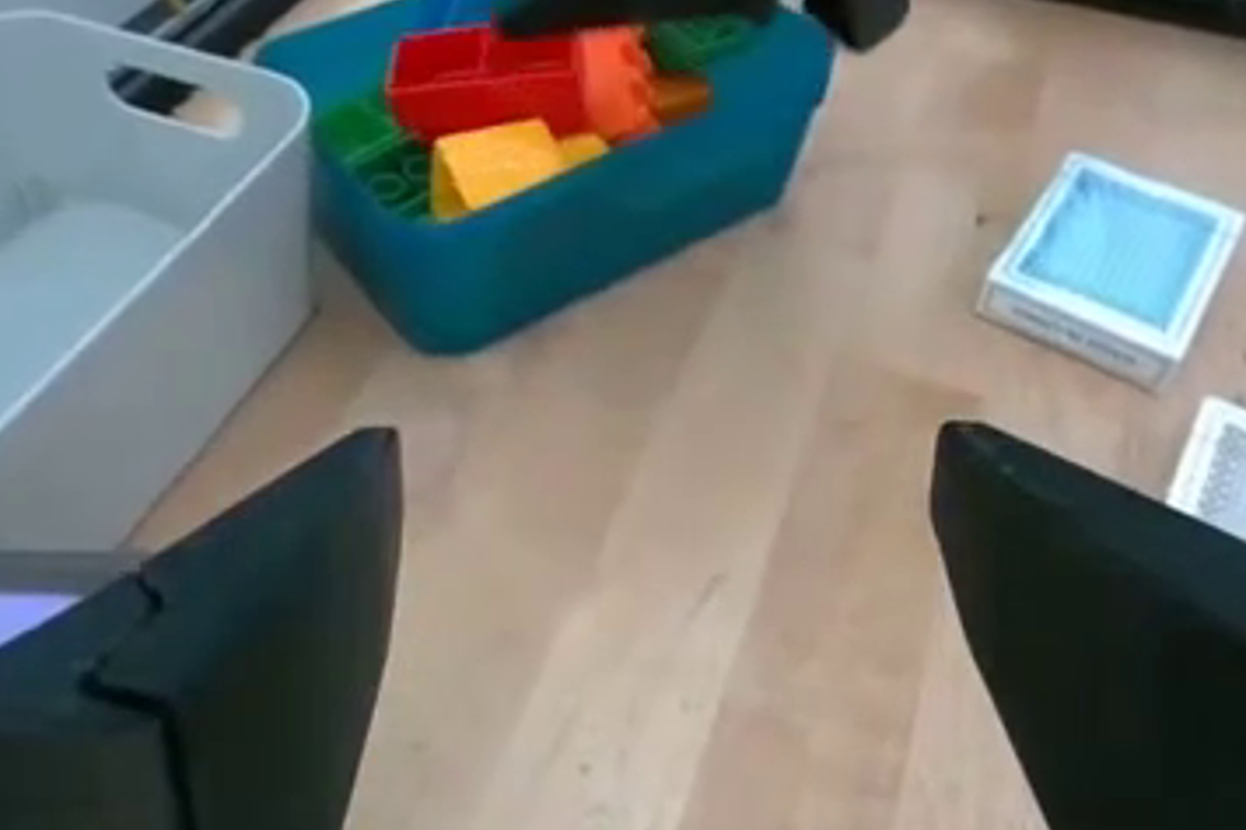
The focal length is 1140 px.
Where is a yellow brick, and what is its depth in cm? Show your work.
Pixel: (495, 162)
Edges: (432, 185), (553, 136)
Apparent span = sqrt((553 - 432)**2 + (185 - 136)**2) = 131 px
True span ~ 4.2 cm
Depth = focal length * true span / apparent span = 1140 * 4.2 / 131 = 36.5 cm
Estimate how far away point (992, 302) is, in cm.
39.5
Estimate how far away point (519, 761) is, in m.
0.283
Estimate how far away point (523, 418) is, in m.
0.366
